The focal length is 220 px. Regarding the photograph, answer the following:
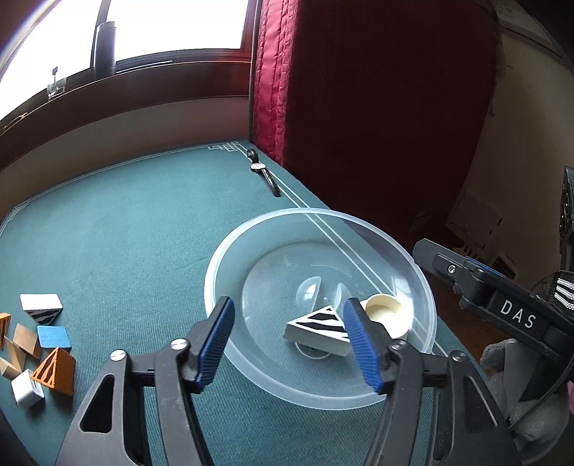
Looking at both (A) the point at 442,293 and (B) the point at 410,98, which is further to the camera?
(A) the point at 442,293

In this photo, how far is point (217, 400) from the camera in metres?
0.13

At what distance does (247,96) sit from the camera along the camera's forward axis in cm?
53.4

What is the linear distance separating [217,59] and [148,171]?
0.46 meters

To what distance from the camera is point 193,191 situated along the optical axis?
0.34m

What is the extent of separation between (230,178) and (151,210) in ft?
0.52

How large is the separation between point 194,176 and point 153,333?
30.6 centimetres

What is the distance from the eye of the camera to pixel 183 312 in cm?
18.7

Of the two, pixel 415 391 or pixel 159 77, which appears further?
pixel 159 77

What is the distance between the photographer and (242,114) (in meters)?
0.56

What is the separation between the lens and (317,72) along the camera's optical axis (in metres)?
0.34

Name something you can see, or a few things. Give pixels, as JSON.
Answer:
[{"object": "clear bowl", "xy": [230, 257]}, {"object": "loose blocks", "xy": [54, 337]}]

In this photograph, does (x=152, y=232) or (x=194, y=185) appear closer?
(x=152, y=232)

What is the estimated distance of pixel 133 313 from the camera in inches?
6.76

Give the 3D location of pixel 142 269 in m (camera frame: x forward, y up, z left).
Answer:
(0.213, -0.030, 0.167)

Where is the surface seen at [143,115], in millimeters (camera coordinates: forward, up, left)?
(416, 334, 378)

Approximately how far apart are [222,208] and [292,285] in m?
0.16

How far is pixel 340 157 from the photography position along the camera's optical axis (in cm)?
49.7
